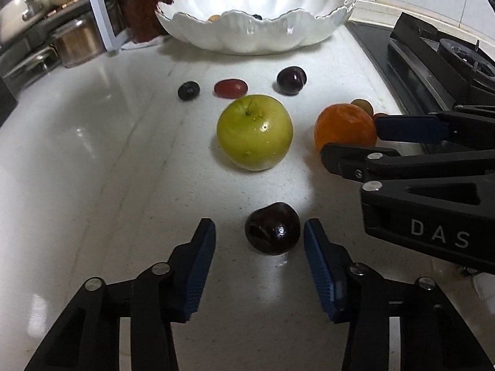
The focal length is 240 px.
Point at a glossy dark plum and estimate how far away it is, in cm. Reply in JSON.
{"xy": [273, 227], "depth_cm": 11.6}
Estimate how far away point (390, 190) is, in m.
0.07
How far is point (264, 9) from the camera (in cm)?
38.1
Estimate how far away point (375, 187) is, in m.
0.07
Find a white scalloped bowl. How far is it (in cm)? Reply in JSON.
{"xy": [301, 16], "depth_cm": 19.9}
